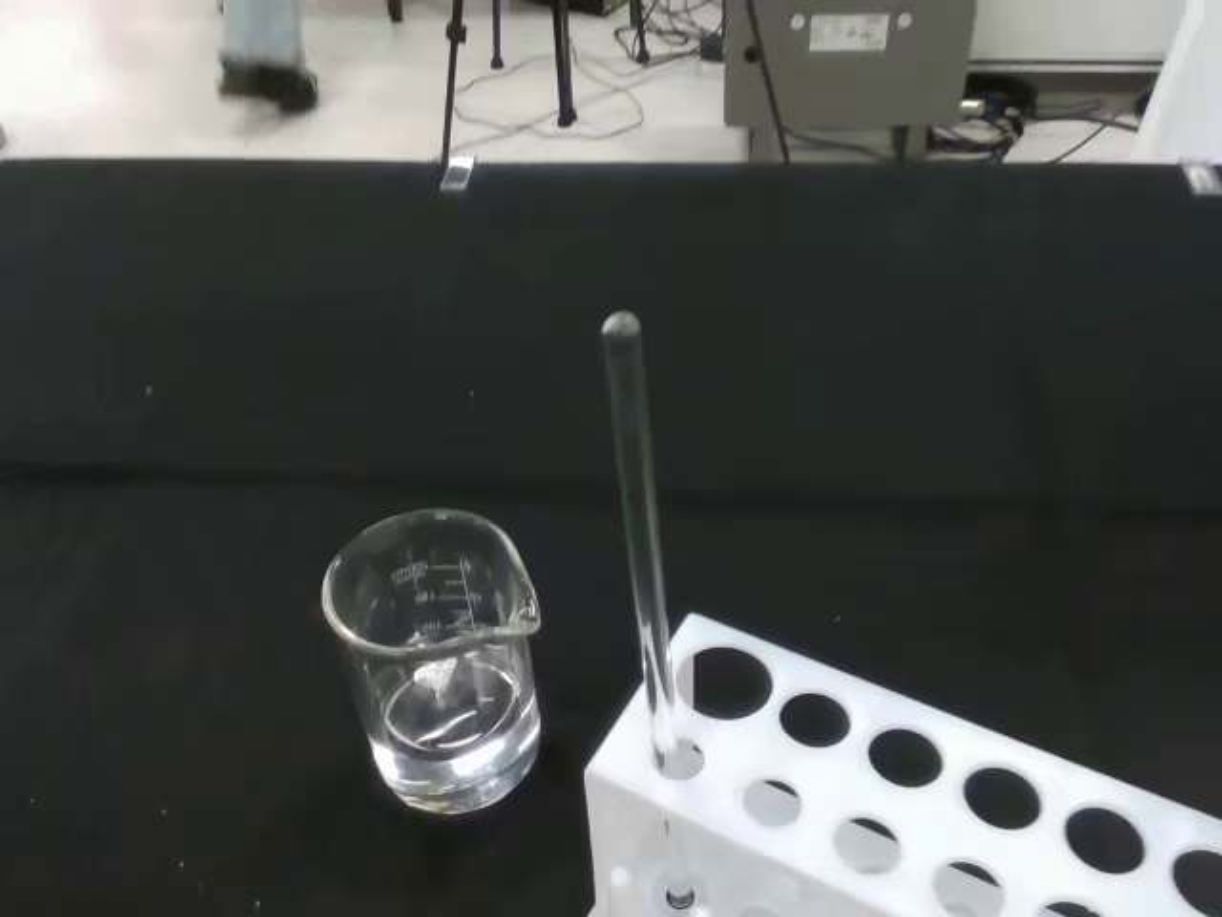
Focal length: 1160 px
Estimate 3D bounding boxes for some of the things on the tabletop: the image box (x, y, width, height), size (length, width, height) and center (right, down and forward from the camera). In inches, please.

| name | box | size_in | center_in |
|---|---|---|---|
| clear glass beaker | [323, 508, 217, 306] | [2.6, 2.5, 3.8] | [-2.4, 3.0, 16.9] |

